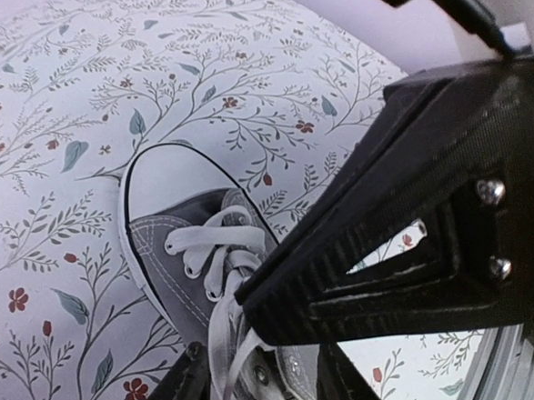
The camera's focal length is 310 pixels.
How far in the gripper's pointing direction does the shoe located at column 161, row 232 lie beyond the fingertips?
Options: 3.2 centimeters | 31.5 centimeters | 14.7 centimeters | 6.9 centimeters
=> 6.9 centimeters
Left/right offset of the shoe located at column 161, row 232 with respect to the end effector?
Options: right: 5.3 centimeters | left: 5.3 centimeters
=> left: 5.3 centimeters
